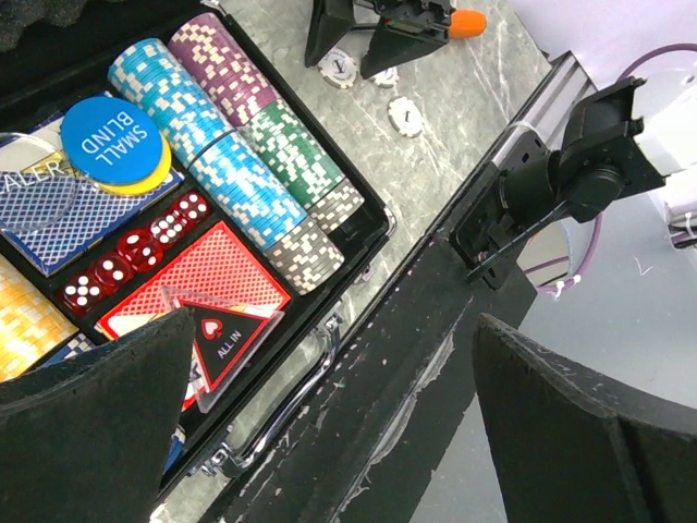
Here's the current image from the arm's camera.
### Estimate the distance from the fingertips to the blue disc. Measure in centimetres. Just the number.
18.2

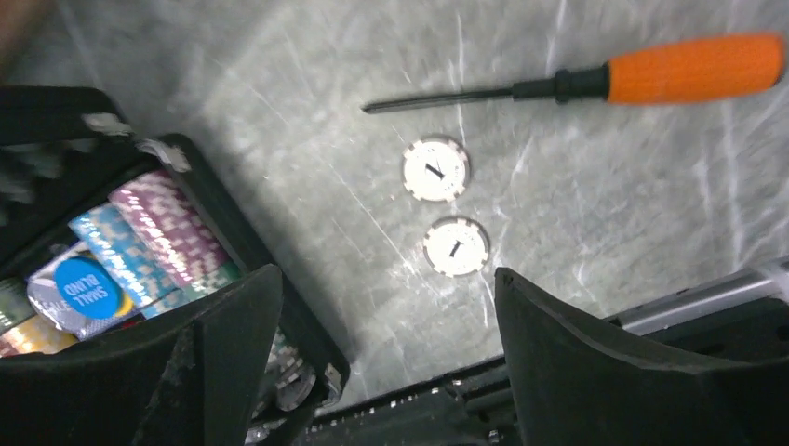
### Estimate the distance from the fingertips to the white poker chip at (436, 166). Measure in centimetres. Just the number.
9.8

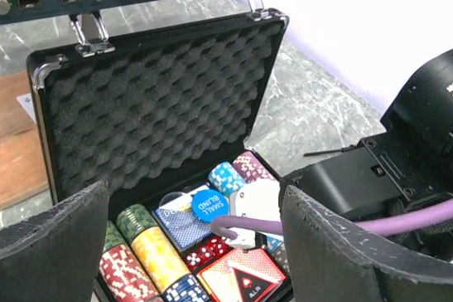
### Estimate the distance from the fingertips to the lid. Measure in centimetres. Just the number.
24.2

